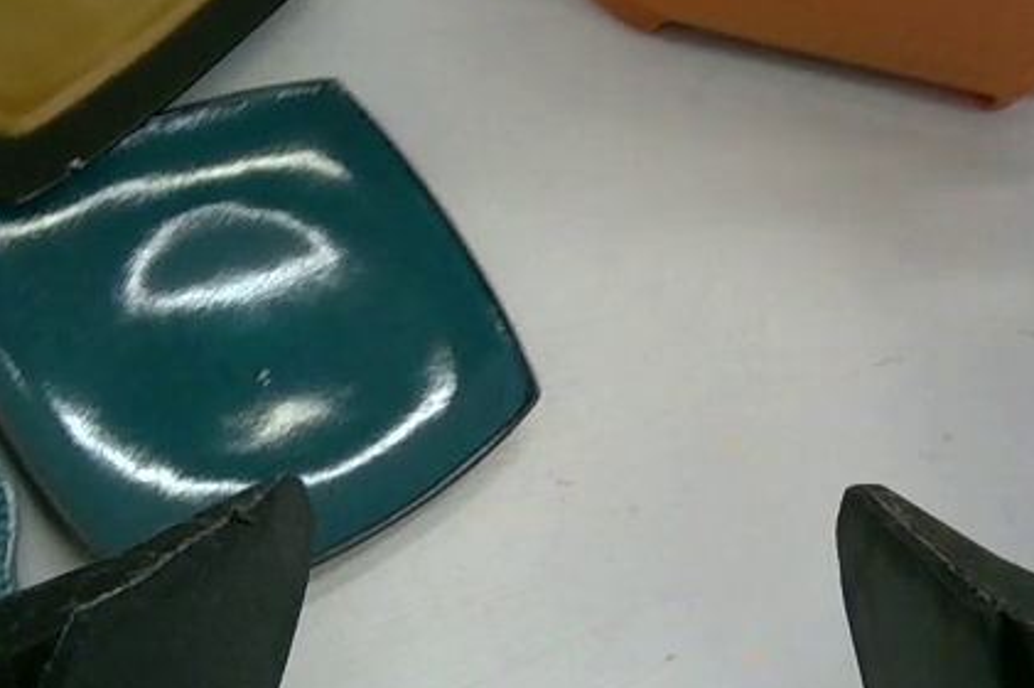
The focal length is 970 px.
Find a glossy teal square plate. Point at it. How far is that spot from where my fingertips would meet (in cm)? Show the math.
Where the fingertips would meet: at (570, 503), depth ≈ 14.9 cm
Glossy teal square plate: at (244, 301), depth ≈ 37.0 cm
Forward = object depth − fingertip depth = 37.0 − 14.9 = 22.1 cm
Right of the fingertips ≈ -13.4 cm
Down from the fingertips ≈ -5.3 cm
Total distance = √(forward² + right² + down²) = √(22.1² + (-13.4)² + (-5.3)²) = 26.4 cm
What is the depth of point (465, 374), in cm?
39.1
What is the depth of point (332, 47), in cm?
43.9
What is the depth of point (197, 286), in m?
0.365
